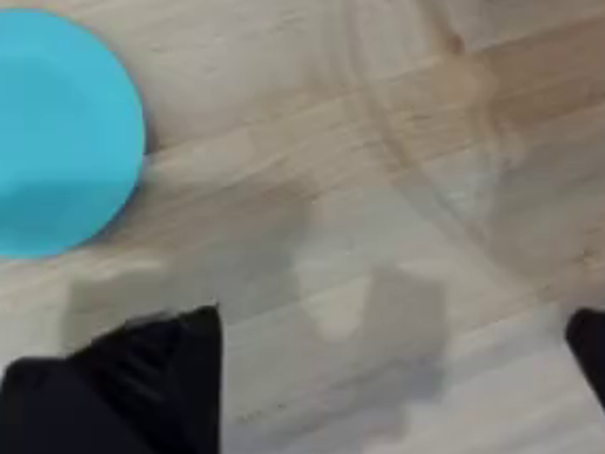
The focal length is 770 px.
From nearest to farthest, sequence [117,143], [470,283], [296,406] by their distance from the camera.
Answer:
[117,143]
[296,406]
[470,283]

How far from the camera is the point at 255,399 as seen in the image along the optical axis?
14.99 inches

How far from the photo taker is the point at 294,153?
15.41 inches

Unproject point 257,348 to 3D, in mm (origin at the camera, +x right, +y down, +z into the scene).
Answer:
(-23, 61, 382)

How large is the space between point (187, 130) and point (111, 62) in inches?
1.90

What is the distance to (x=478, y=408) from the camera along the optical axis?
0.410 m

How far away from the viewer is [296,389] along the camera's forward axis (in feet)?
1.267

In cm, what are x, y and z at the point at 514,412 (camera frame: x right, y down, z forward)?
(11.0, 9.8, 41.5)

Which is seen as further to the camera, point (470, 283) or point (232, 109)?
point (470, 283)

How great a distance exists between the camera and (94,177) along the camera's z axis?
0.360 m

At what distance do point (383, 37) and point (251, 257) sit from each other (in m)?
0.131

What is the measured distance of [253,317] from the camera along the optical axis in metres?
0.382

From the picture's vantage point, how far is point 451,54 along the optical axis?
41.5 centimetres

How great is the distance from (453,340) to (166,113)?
0.612 ft

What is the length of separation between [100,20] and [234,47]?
0.066 m

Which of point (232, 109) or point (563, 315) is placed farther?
point (563, 315)

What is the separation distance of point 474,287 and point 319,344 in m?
0.088

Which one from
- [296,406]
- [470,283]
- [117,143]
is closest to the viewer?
[117,143]

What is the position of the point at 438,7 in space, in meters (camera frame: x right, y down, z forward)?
(0.068, -0.112, 0.414)

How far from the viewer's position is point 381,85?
40.5 centimetres

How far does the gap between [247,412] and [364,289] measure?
0.281 ft

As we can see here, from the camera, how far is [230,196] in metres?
0.382

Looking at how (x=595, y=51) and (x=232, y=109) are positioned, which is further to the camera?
(x=595, y=51)
